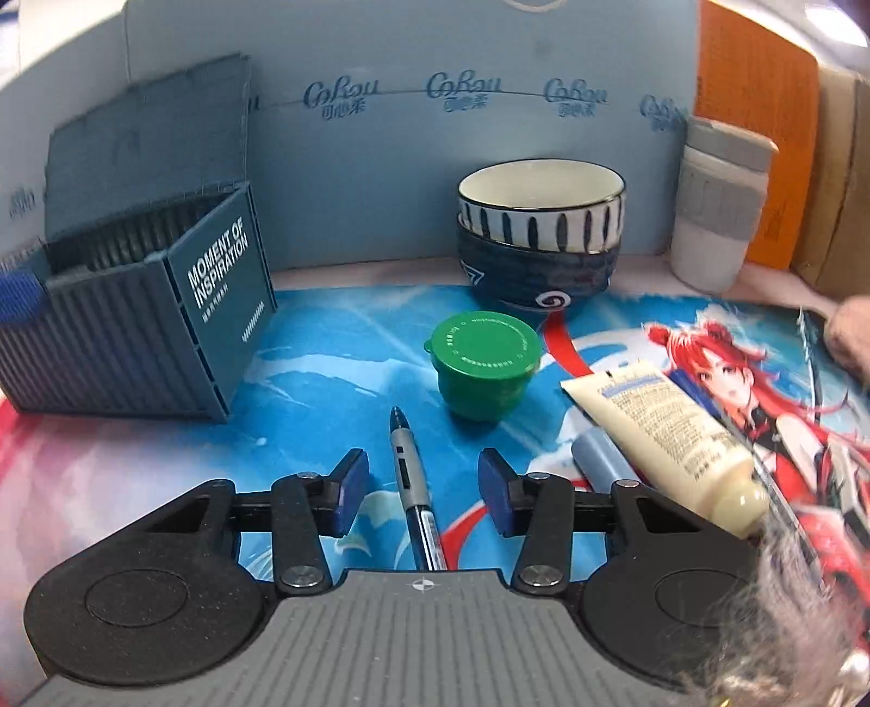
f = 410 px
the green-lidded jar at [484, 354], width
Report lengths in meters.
roughly 0.046 meters
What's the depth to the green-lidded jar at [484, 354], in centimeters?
roughly 16.6 centimeters
